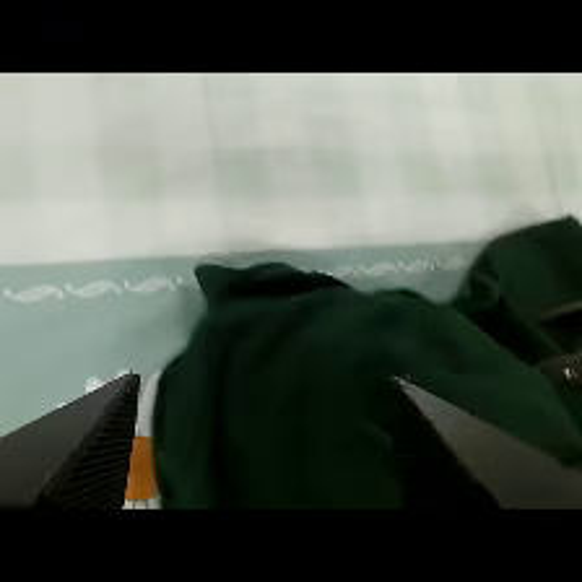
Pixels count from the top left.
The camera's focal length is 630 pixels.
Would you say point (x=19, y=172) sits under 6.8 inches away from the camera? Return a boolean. false
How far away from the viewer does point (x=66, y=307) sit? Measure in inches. Close to 14.8 inches.
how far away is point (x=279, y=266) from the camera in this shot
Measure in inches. I'd say 17.0 inches.
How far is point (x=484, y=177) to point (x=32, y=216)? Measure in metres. Roughly 0.367 metres.
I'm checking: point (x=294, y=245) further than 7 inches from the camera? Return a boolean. true
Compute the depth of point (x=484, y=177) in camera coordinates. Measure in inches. It's roughly 21.0 inches from the lens.
